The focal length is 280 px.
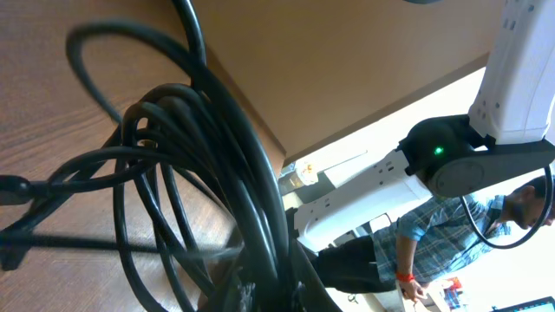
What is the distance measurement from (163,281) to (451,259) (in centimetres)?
133.8

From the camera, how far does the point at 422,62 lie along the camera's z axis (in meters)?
0.80

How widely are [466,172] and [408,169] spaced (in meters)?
0.06

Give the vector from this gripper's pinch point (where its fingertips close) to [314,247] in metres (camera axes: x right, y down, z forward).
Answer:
(0.058, 0.110, 0.349)

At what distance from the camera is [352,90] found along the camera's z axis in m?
0.88

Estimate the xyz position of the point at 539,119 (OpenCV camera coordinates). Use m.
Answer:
(0.272, -0.039, 0.290)

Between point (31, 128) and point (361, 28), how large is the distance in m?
0.78

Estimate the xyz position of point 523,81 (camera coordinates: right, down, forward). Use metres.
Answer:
(0.239, -0.073, 0.271)

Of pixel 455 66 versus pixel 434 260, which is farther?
pixel 434 260

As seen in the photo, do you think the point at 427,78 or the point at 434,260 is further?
the point at 434,260

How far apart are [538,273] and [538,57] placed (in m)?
3.41

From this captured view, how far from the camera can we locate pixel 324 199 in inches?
17.23

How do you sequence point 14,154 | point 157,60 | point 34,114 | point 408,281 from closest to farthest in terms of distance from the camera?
point 14,154, point 34,114, point 157,60, point 408,281

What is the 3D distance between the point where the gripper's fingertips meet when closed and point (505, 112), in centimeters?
31.8

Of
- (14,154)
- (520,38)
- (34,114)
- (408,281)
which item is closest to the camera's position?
(520,38)

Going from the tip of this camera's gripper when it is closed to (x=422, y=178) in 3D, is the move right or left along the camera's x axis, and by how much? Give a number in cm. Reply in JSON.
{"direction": "right", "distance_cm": 18.0}

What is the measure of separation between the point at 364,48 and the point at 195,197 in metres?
0.64

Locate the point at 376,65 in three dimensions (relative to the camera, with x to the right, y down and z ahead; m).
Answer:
(0.293, -0.270, 0.832)

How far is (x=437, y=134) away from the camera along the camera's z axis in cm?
34.3

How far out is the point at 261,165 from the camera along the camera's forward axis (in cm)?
8.5

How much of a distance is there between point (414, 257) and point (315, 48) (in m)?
1.07

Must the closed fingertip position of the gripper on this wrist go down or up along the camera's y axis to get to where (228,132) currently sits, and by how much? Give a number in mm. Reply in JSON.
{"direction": "up", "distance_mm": 41}

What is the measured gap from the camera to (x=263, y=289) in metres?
0.08

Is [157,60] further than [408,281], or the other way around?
[408,281]

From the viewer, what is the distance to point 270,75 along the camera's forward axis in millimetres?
920

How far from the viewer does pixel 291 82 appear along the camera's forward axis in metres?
0.92

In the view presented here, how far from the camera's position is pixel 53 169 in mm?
349
